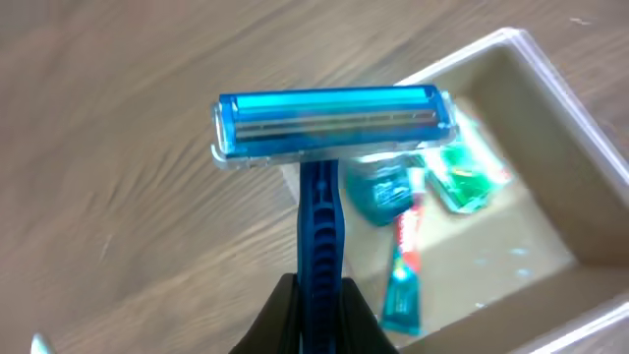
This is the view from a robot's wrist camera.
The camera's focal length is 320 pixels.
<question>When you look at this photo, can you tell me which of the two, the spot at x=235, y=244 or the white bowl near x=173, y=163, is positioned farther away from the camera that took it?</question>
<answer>not in the image</answer>
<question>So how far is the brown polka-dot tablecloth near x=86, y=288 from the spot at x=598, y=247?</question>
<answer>brown polka-dot tablecloth not found</answer>
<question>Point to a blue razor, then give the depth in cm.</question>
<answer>x=324, y=124, 6.0 centimeters</answer>
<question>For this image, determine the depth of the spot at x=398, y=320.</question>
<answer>27.8 centimeters</answer>
